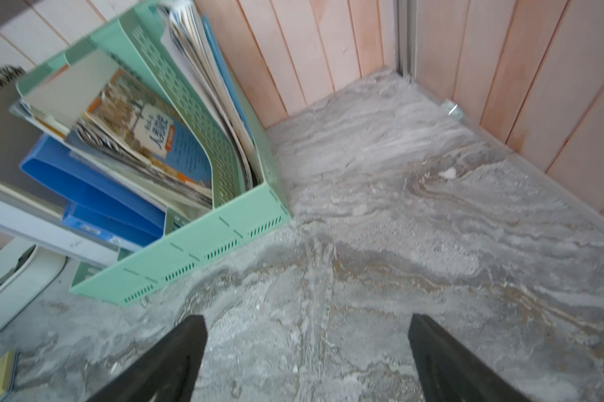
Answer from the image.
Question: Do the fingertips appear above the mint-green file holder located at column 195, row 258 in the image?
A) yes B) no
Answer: B) no

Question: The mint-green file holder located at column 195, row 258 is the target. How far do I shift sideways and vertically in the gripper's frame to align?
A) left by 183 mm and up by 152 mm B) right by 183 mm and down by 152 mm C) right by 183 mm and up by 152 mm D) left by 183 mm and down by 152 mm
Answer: D) left by 183 mm and down by 152 mm

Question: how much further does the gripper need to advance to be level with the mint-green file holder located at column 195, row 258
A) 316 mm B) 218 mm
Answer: B) 218 mm

